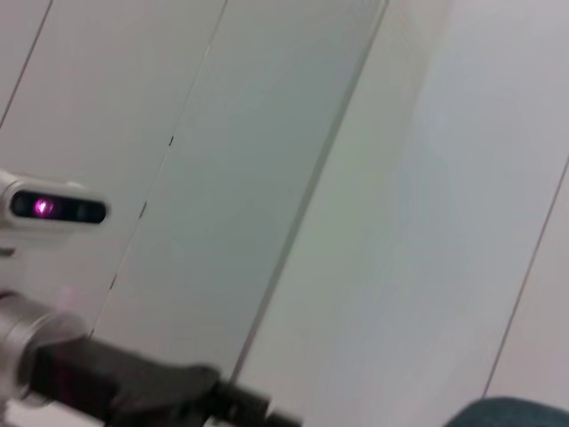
(1) What's the distance to the spot at 545,266 from the camera position, in cm? Number only.
Solution: 55.2
(2) does the spot at 328,165 sit further than 61 cm away from the lens
Solution: Yes.
(3) What's the depth to the spot at 260,272, in cm? Number only.
Solution: 117.6
(4) What distance separates the spot at 66,267 from the camera, in cm? Number only.
Solution: 110.7
(5) Tell me the distance from the camera to the spot at 36,108. I need it in cm. Number only.
Solution: 105.1
(6) How far off is the spot at 179,89 from whoever took this picture, in cm? Number only.
Solution: 111.0
(7) How far away from the viewer does the spot at 310,47 sit, in cm? Number only.
Solution: 116.3
